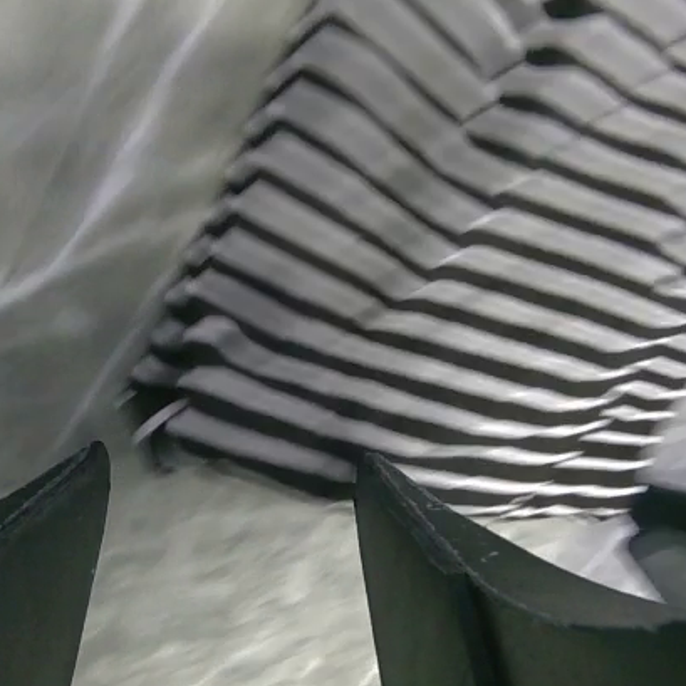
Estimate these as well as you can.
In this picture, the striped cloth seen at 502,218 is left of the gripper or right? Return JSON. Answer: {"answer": "right"}
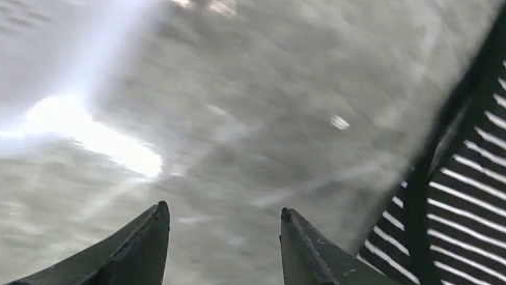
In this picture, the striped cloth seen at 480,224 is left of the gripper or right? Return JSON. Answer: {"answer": "right"}
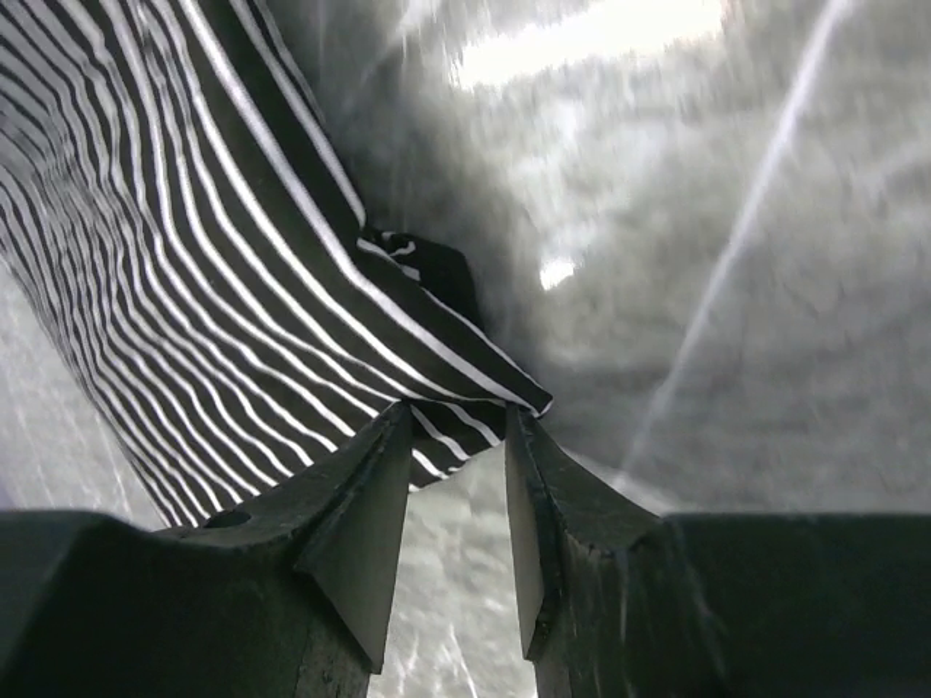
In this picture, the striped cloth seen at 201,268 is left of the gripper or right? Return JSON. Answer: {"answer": "left"}
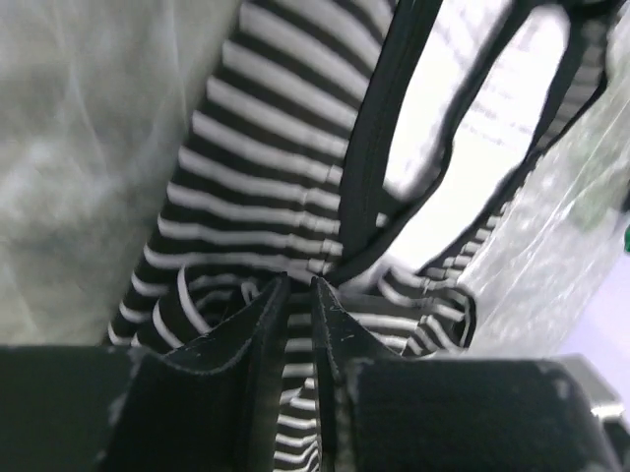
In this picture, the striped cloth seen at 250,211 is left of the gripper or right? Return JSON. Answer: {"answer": "left"}
